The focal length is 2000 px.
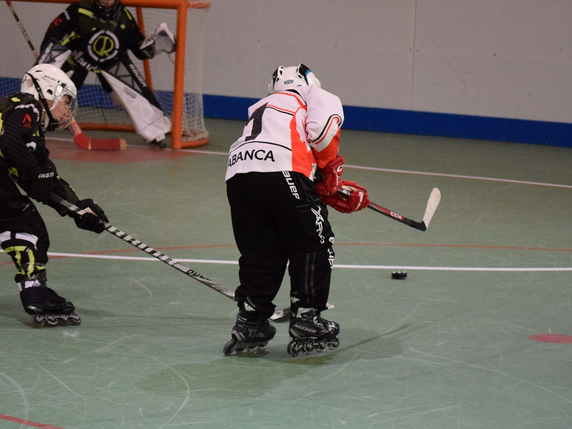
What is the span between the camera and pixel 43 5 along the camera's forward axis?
2791 cm

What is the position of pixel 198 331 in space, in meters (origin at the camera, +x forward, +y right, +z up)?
(9.23, -0.41, -0.54)

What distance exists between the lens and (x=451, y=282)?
11.3m

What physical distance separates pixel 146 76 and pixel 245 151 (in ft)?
49.5

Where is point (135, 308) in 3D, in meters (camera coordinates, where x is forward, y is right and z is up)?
(9.91, -0.75, -0.47)

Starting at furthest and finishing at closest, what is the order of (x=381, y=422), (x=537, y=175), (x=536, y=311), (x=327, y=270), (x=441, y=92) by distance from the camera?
(x=441, y=92)
(x=537, y=175)
(x=536, y=311)
(x=327, y=270)
(x=381, y=422)

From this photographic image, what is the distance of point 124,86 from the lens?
71.1 ft

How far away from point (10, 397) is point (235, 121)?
66.6ft

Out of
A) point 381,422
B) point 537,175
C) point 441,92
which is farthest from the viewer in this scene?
point 441,92

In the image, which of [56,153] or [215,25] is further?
[215,25]

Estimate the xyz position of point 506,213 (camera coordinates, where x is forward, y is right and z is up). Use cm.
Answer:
(1570, 173, 1)

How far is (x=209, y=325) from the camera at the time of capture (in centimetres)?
944

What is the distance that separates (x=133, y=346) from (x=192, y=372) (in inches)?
28.2

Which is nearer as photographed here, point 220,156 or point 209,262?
point 209,262

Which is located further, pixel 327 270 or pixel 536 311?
pixel 536 311

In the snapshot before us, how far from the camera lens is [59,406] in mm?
7141

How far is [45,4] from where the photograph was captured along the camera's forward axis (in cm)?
2799

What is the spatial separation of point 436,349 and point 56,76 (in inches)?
91.0

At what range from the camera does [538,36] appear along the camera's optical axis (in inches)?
967

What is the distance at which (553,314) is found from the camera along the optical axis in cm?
1007

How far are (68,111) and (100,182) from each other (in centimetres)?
724

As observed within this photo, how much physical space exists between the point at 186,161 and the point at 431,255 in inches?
301

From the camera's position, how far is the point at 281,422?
275 inches
